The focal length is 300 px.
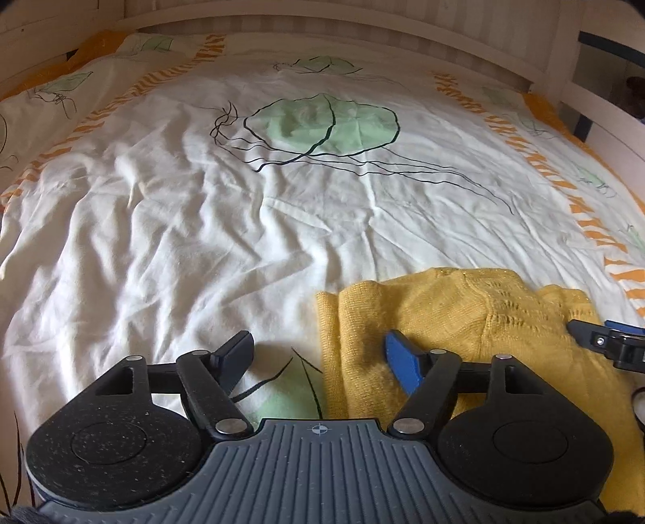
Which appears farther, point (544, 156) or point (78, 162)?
point (544, 156)

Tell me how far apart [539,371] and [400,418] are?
10.5cm

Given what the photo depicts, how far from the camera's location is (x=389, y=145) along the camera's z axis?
359 millimetres

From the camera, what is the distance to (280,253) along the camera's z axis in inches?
8.13

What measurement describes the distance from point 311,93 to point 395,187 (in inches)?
14.26

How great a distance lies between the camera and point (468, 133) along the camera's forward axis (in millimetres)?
441

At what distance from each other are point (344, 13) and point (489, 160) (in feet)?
2.91

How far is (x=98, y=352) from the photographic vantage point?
12.7cm

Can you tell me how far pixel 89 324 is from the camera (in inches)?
5.41

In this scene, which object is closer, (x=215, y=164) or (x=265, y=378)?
(x=265, y=378)

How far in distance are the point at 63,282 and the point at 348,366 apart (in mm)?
195

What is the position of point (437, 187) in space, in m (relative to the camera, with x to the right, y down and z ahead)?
(0.128, -0.088, 0.298)

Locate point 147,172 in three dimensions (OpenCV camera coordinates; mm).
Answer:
(-172, -97, 255)

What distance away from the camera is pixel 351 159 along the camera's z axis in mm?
324

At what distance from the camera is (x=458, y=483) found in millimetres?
42

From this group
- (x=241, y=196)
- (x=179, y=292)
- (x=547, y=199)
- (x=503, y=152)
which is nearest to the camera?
(x=179, y=292)

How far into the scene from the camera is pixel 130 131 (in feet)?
1.11

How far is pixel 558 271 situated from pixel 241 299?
0.937ft

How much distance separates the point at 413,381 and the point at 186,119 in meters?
0.44

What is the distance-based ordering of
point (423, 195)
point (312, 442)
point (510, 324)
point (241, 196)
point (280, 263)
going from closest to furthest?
point (312, 442) → point (510, 324) → point (280, 263) → point (241, 196) → point (423, 195)

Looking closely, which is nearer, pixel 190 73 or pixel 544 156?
pixel 544 156

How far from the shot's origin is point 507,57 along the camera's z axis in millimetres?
824

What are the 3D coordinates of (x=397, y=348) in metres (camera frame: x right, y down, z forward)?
(0.034, 0.034, 0.124)
